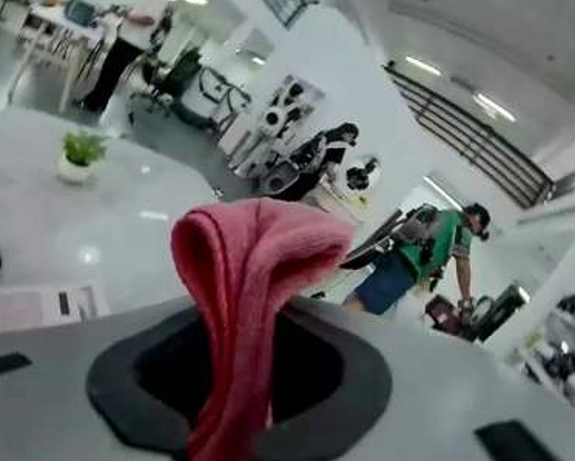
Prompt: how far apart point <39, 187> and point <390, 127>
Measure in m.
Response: 3.68

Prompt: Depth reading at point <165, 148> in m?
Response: 2.36

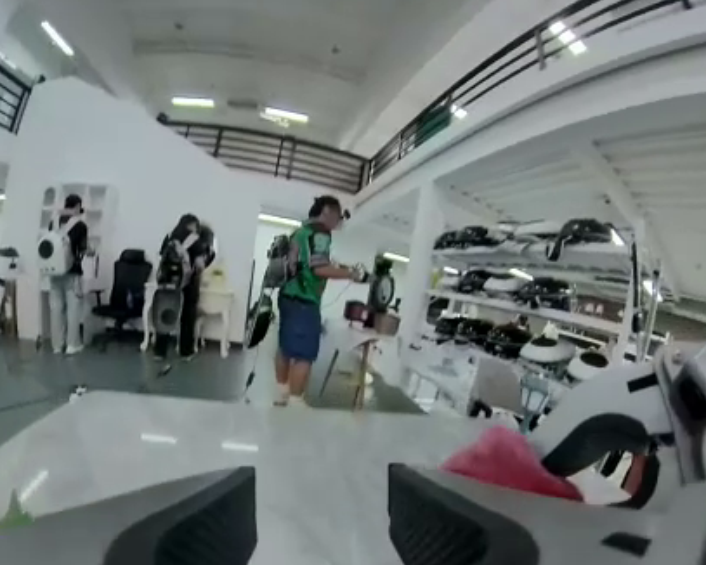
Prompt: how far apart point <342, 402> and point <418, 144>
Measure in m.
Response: 3.51

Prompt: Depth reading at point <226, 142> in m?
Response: 4.19

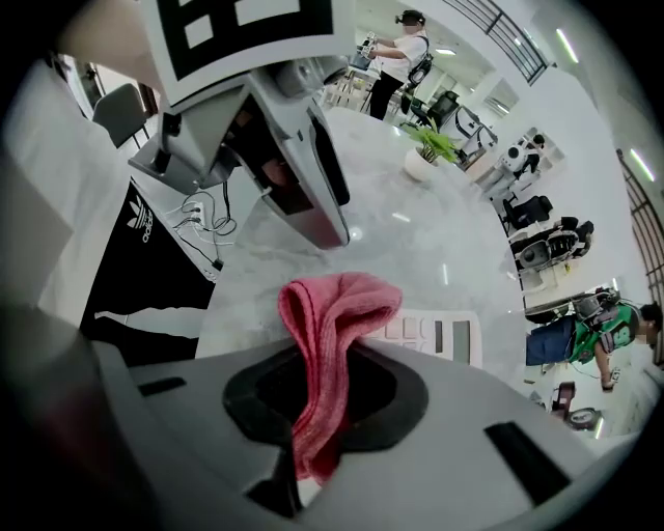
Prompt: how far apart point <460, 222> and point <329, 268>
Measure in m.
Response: 0.29

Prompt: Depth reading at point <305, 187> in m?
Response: 0.07

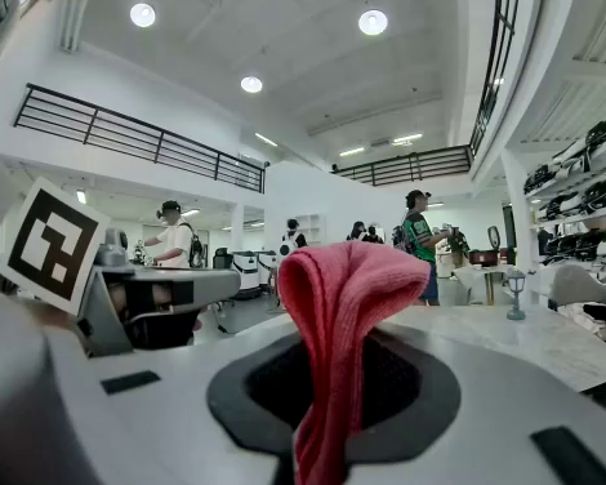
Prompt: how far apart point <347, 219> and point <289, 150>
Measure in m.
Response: 3.37

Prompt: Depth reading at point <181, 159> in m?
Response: 3.99

